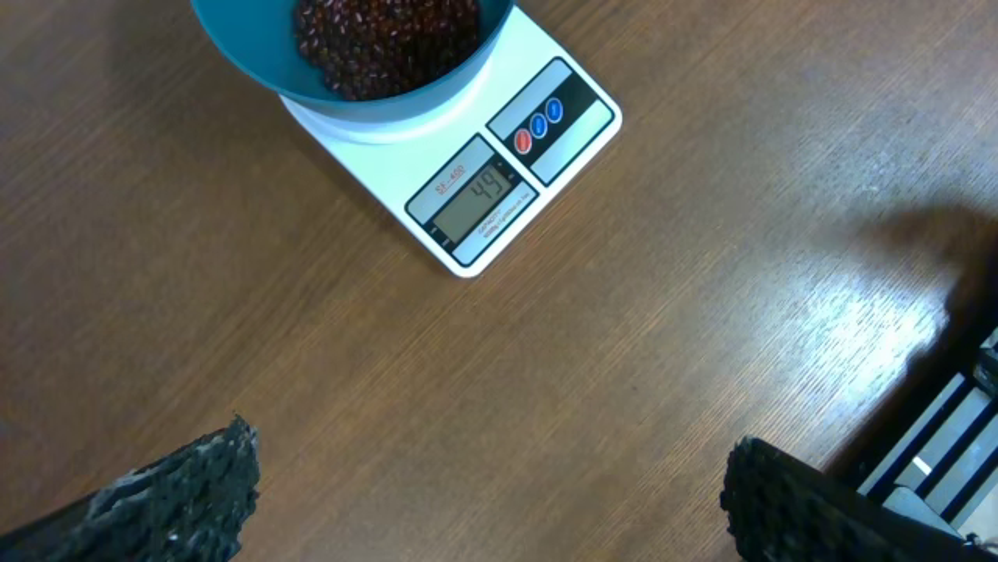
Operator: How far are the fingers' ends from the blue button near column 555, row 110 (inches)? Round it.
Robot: 11 in
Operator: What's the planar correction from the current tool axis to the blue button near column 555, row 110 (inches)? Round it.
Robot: right by 1 in, up by 1 in
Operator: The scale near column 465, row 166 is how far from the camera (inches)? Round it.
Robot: 13 in
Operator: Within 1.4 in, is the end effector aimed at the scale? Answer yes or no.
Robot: yes
